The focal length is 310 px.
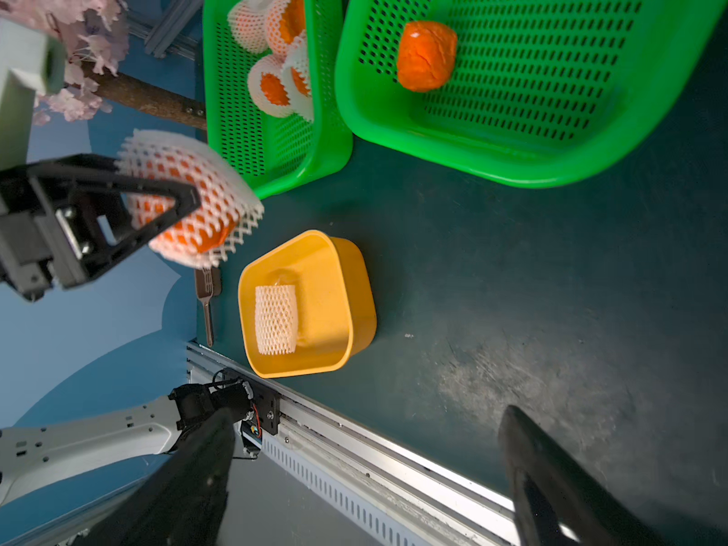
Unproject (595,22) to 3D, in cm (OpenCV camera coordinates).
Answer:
(19.0, -19.1, 24.2)

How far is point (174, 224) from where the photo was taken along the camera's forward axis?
8.24 inches

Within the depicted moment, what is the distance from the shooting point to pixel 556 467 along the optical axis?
6.8 centimetres

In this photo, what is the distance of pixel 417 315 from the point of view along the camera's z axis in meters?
0.370

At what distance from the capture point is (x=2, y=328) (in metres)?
0.584

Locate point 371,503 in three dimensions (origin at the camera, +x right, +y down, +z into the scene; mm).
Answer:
(10, 287, 426)

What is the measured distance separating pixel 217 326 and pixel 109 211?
57.3 cm

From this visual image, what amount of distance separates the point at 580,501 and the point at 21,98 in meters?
0.306

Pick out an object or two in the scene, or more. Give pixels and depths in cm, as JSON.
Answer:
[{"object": "orange", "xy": [206, 237], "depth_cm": 22.7}]

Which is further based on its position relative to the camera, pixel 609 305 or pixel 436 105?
pixel 436 105

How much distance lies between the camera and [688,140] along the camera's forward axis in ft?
0.717

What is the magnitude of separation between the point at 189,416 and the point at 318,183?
0.416 metres

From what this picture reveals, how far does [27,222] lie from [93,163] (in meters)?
0.049

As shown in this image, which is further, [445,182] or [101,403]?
[101,403]

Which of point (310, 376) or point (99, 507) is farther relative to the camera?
point (99, 507)

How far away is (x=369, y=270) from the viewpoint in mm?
415

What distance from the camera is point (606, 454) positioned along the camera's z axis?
0.857 feet

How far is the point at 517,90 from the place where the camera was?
0.927 ft
